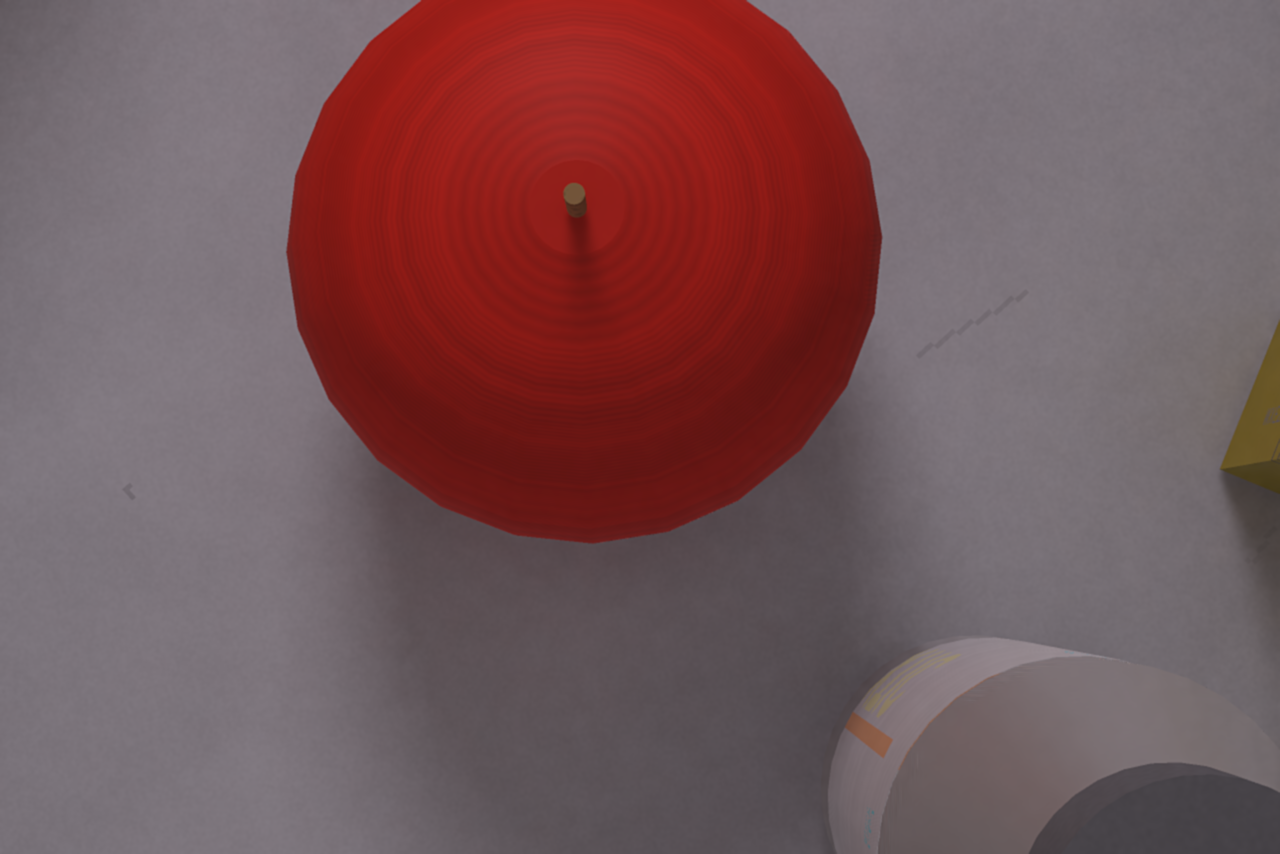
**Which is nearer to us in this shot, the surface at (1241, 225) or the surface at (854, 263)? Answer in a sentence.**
The surface at (854, 263) is nearer.

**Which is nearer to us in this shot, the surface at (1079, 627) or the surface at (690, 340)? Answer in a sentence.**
The surface at (690, 340) is nearer.

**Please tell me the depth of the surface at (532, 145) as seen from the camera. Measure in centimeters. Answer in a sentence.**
It's 28cm away.

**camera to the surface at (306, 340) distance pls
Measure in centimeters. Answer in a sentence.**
It's roughly 31cm from the lens.

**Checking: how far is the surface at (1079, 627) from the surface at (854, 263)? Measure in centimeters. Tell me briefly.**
Around 8cm, point to point.

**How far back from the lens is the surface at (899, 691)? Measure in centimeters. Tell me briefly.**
Roughly 31cm from the viewpoint.

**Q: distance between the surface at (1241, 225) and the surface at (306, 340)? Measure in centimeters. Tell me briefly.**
Around 14cm, point to point.

